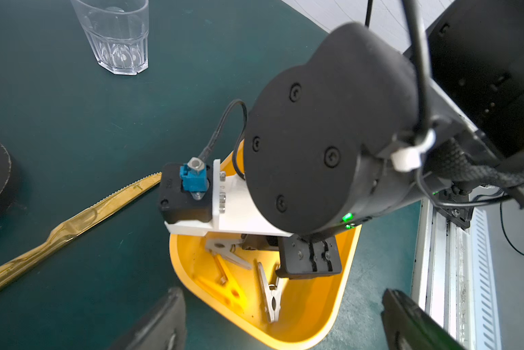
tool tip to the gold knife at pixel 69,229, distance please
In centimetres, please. 23.6 centimetres
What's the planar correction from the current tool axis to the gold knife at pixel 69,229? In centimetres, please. left: 20.4 centimetres; down: 5.2 centimetres
